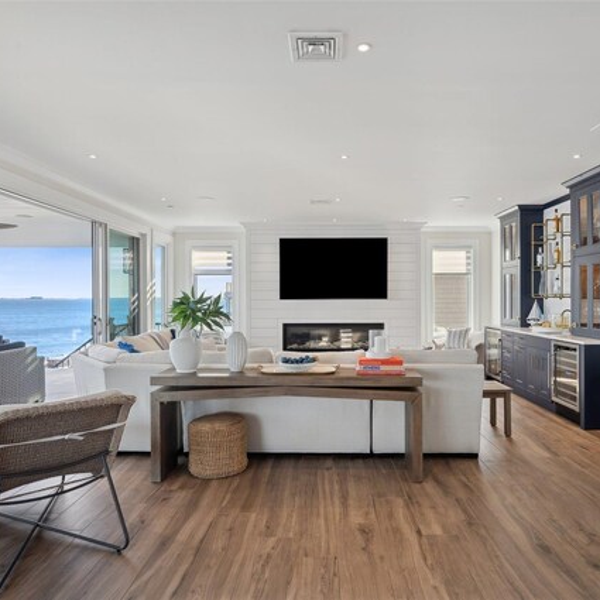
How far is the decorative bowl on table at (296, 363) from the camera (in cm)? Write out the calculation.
Endpoints: (279, 363), (317, 361)
Physical span ≈ 28.4 cm
Apparent span = √((317 - 279)² + (363 - 361)²) = 38 px
Focal length ≈ 460 px
Depth = focal length × physical span / apparent span = 460 × 28.4 / 38 = 343.8 cm
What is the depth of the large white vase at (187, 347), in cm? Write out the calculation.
Endpoints: (185, 328), (185, 373)
Physical span ≈ 33.1 cm
Apparent span = 373 - 328 = 45 px
Depth = focal length × physical span / apparent span = 460 × 33.1 / 45 = 338.4 cm
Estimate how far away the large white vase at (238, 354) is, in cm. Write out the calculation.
Endpoints: (236, 330), (236, 372)
Physical span ≈ 31.3 cm
Apparent span = 372 - 330 = 42 px
Depth = focal length × physical span / apparent span = 460 × 31.3 / 42 = 342.8 cm
